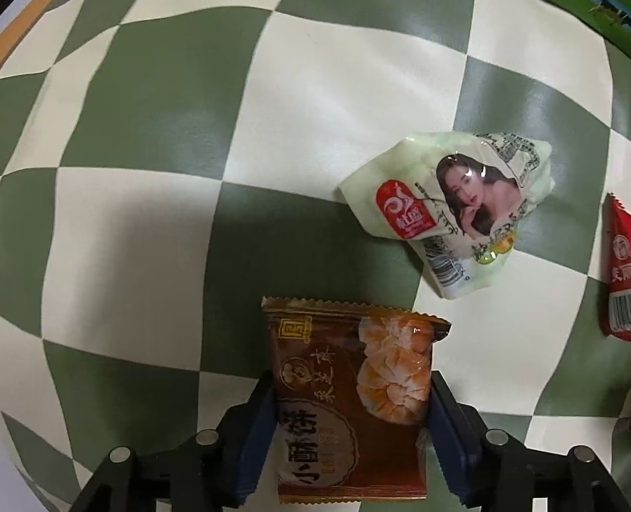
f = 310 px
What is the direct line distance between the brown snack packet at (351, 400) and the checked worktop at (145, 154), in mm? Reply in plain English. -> The estimated distance from the checked worktop at (145, 154) to the brown snack packet at (351, 400) is 120 millimetres.
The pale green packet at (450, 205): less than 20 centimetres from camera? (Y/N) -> Y.
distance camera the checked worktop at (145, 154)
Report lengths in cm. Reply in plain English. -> The z-distance from the camera to the checked worktop at (145, 154) is 10.7 centimetres.
